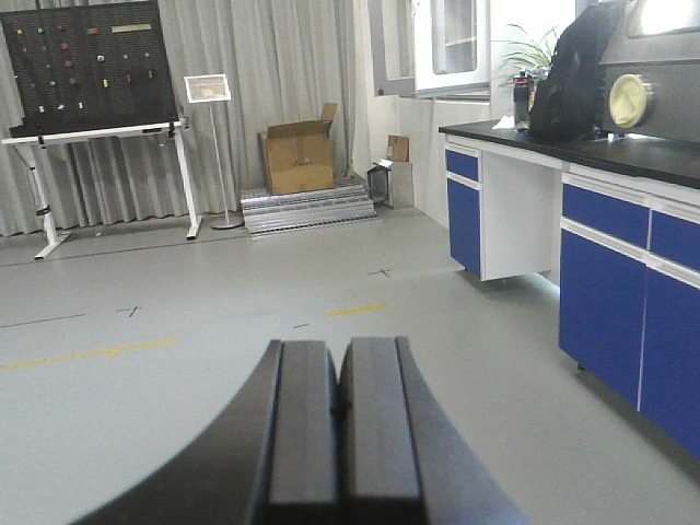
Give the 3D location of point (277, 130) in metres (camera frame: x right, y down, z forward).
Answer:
(-0.449, -0.794, 3.988)

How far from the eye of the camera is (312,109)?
15.313 feet

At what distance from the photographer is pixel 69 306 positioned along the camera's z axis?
2.881m

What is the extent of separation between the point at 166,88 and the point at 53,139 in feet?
2.742

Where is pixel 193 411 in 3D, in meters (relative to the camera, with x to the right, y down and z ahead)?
(-0.488, 0.585, 1.826)

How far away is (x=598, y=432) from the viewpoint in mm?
1545

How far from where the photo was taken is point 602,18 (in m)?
1.666

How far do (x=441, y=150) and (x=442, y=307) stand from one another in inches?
57.74

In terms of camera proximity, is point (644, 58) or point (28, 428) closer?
point (644, 58)

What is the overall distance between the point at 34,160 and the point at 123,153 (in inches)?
26.60

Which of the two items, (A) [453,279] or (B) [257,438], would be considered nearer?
(B) [257,438]

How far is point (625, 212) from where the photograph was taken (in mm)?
1434

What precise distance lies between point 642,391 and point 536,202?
112.8 cm

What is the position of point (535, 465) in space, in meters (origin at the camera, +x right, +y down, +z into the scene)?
(0.522, 0.603, 1.443)

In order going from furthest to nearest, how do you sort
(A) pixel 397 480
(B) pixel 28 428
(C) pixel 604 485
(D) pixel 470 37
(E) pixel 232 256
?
1. (E) pixel 232 256
2. (D) pixel 470 37
3. (B) pixel 28 428
4. (C) pixel 604 485
5. (A) pixel 397 480

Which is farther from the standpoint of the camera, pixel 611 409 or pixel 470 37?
pixel 470 37

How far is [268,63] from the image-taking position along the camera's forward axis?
14.810ft

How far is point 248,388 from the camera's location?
0.096 m

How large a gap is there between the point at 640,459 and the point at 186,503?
5.498 feet

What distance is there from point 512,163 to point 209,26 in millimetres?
2949

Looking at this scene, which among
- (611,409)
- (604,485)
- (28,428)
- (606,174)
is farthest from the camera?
(28,428)

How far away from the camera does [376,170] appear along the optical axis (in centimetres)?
440.2

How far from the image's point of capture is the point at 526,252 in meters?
2.492
